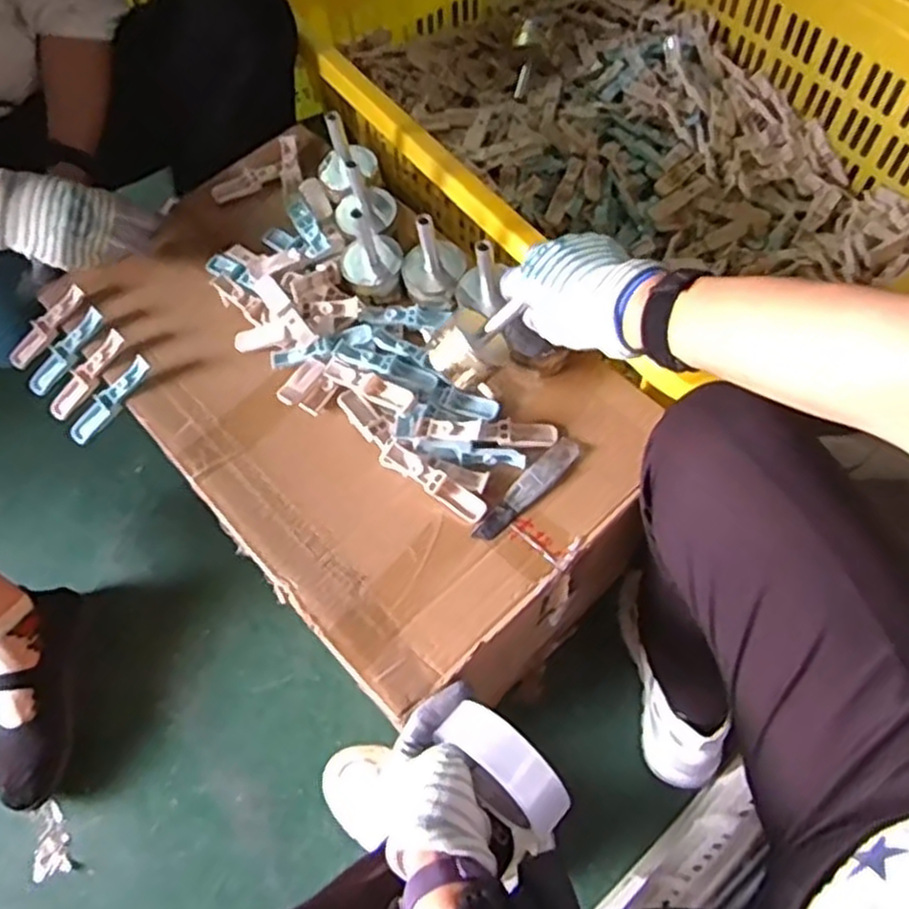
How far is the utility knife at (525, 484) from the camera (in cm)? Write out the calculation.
Edge pixels: (576, 441), (479, 538)
Actual size across the line of sight ≈ 11.7 cm
Apparent size = sqrt((576 - 479)^2 + (538 - 441)^2) = 137 px
Focal length ≈ 760 px
Depth = focal length * actual size / apparent size = 760 * 11.7 / 137 = 64.9 cm
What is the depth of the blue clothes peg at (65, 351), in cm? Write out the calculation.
Edge pixels: (97, 310), (34, 394)
Actual size across the line of sight ≈ 10.1 cm
Apparent size = sqrt((97 - 34)^2 + (394 - 310)^2) = 105 px
Depth = focal length * actual size / apparent size = 760 * 10.1 / 105 = 73.1 cm
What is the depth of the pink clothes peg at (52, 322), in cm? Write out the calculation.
Edge pixels: (78, 286), (14, 368)
Actual size across the line of sight ≈ 10.2 cm
Apparent size = sqrt((78 - 14)^2 + (368 - 286)^2) = 104 px
Depth = focal length * actual size / apparent size = 760 * 10.2 / 104 = 74.5 cm
